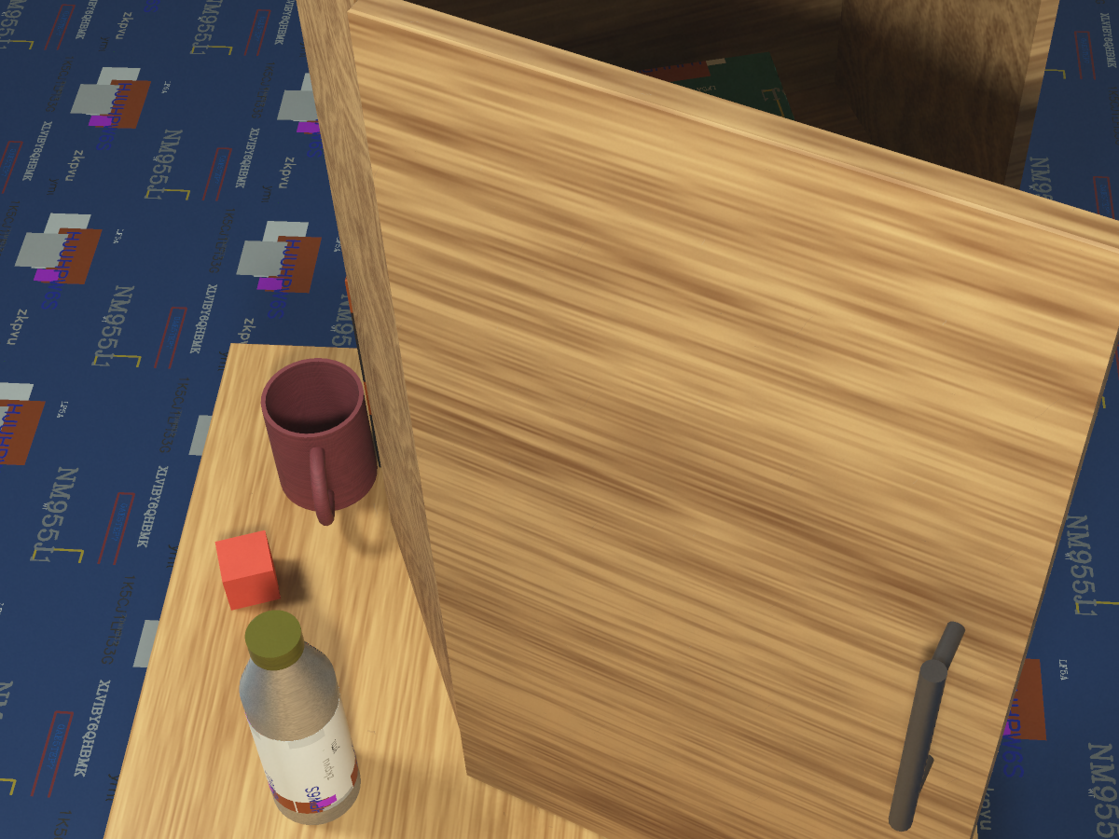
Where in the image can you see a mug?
(326, 456)

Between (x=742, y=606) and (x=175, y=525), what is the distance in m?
1.383

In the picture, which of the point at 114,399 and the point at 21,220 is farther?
the point at 21,220

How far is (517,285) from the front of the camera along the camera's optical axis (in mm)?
757

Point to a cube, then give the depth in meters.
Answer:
(247, 570), 1.199 meters

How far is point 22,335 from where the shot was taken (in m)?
2.325

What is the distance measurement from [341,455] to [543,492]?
1.274 ft

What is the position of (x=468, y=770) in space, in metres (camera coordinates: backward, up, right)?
(-1.129, -0.210, -0.054)

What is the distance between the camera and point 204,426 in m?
2.223

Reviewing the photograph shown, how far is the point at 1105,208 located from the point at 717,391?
178.0 centimetres

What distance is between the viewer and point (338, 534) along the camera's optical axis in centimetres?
125.4

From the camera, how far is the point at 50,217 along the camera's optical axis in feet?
8.045

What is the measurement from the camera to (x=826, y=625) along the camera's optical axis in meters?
0.831

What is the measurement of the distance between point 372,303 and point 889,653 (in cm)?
31.6

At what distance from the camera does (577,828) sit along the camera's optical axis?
1.114 m

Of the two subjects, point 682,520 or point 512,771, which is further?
point 512,771

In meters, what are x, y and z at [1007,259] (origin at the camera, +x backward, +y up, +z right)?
(-0.621, 0.053, 0.147)

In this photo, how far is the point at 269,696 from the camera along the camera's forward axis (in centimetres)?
102.1

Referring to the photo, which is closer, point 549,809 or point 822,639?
point 822,639
